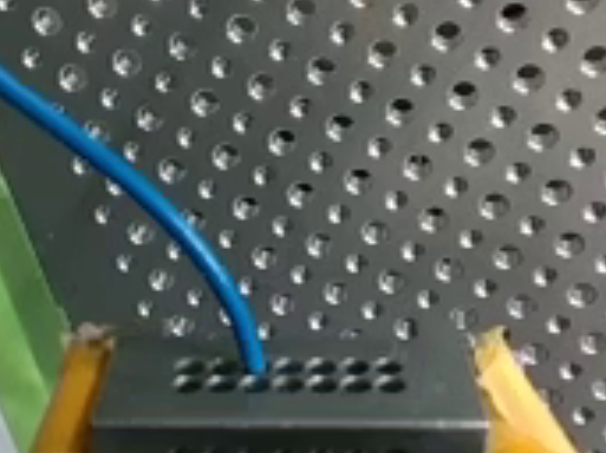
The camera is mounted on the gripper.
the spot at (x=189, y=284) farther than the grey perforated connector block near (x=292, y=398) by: 27.0 centimetres.
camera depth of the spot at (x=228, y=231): 37.2 centimetres.
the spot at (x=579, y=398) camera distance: 38.4 centimetres.
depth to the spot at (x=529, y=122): 33.6 centimetres.
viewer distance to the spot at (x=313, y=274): 37.3 centimetres.
